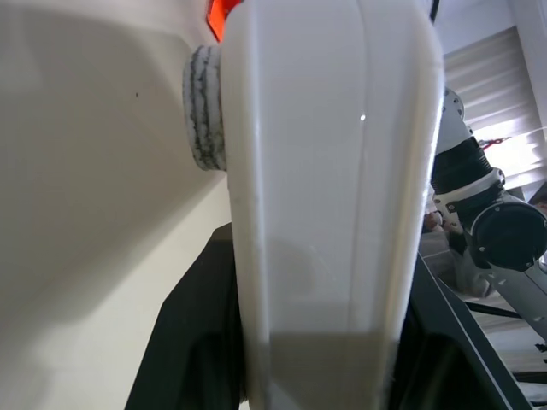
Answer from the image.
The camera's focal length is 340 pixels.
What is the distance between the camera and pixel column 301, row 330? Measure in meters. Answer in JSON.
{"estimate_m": 0.059}
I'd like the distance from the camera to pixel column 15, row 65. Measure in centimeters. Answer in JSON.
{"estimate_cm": 9.3}
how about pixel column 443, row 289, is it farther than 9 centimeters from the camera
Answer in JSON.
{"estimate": false}
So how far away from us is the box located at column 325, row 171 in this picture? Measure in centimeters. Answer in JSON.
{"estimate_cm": 5.5}
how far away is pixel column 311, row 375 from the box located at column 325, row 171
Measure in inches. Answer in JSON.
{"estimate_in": 1.5}
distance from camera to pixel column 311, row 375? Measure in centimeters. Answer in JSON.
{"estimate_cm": 6.2}
